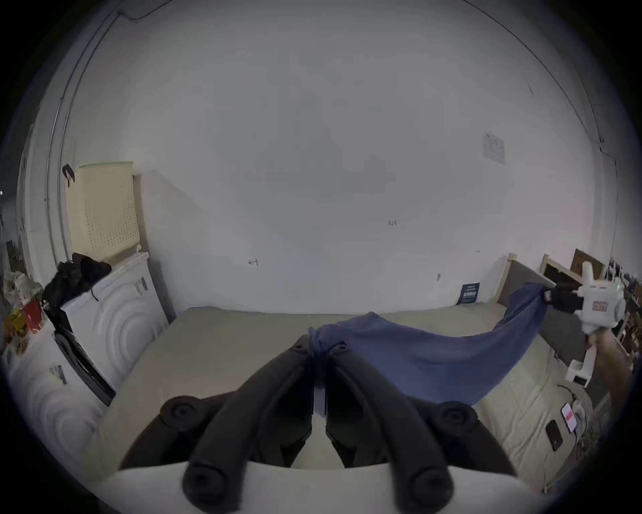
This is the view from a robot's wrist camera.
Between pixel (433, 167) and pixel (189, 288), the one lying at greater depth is pixel (189, 288).
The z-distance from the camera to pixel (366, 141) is 688 mm.
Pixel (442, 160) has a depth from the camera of 706 mm.
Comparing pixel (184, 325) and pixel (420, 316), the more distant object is pixel (420, 316).
